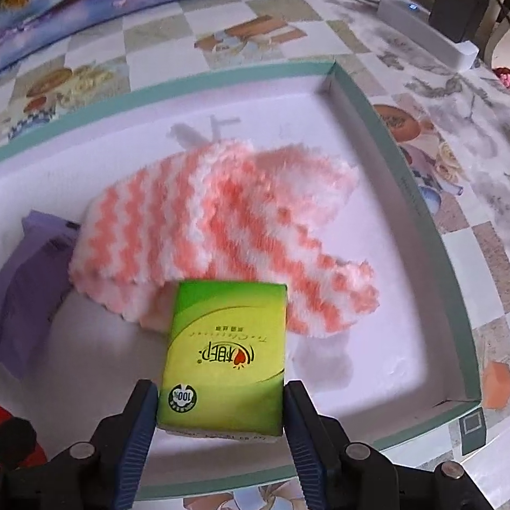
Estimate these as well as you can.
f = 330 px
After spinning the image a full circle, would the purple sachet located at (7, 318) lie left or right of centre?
left
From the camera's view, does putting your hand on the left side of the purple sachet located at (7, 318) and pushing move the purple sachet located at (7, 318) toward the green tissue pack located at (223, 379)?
yes
